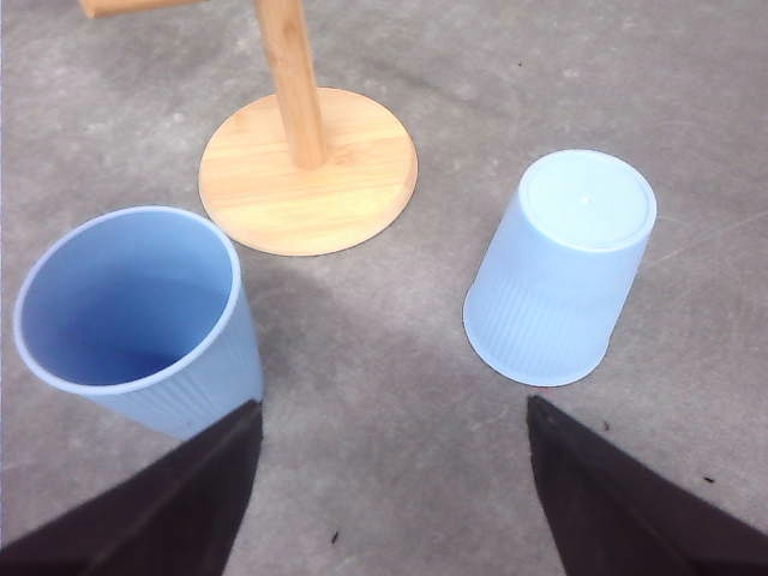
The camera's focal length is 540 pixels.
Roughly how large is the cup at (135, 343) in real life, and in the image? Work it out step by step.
Actual span ≈ 9.1 cm
Edges: (107, 214), (155, 428)
Span in the image = sqrt((155 - 107)^2 + (428 - 214)^2) = 219 px
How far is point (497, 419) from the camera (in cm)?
28.9
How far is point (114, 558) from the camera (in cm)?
6.9
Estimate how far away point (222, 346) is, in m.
0.205
